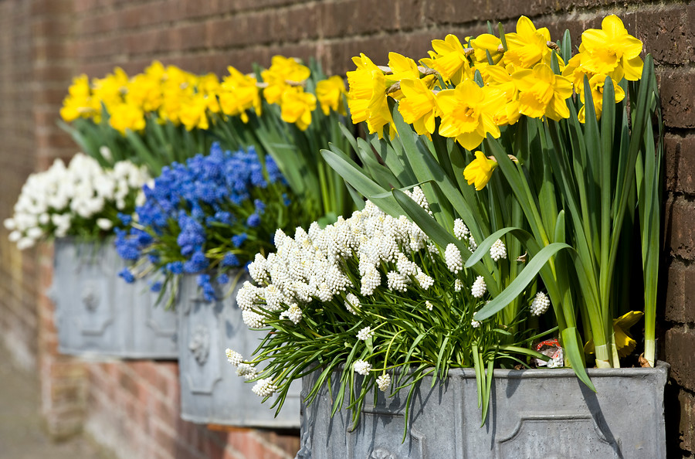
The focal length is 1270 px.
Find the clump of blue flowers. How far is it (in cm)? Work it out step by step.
Pixel: (208, 219)
Opposite edges: (119, 274), (284, 181)
Size in pixels = sqrt((284 - 119)^2 + (274 - 181)^2) = 189 px
Real size: about 27.0 cm
Depth = focal length * real size / size in pixels = 1270 * 27.0 / 189 = 181.4 cm
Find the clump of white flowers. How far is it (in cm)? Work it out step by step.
Pixel: (74, 199)
Opposite edges: (5, 222), (148, 176)
Size in pixels = sqrt((148 - 5)^2 + (222 - 176)^2) = 150 px
Real size: about 26.1 cm
Depth = focal length * real size / size in pixels = 1270 * 26.1 / 150 = 221.0 cm
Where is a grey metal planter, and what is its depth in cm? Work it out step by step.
Pixel: (507, 424)
Opposite edges: (303, 430), (662, 409)
Size in pixels = sqrt((662 - 303)^2 + (430 - 409)^2) = 360 px
Real size: about 34.7 cm
Depth = focal length * real size / size in pixels = 1270 * 34.7 / 360 = 122.4 cm
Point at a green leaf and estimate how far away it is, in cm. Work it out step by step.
Pixel: (520, 281)
Opposite edges: (476, 320), (562, 243)
Size in pixels = sqrt((562 - 476)^2 + (320 - 243)^2) = 115 px
Real size: about 10.8 cm
Depth = focal length * real size / size in pixels = 1270 * 10.8 / 115 = 119.3 cm
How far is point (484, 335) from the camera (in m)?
1.271
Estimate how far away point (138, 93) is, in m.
2.157
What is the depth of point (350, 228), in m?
1.380
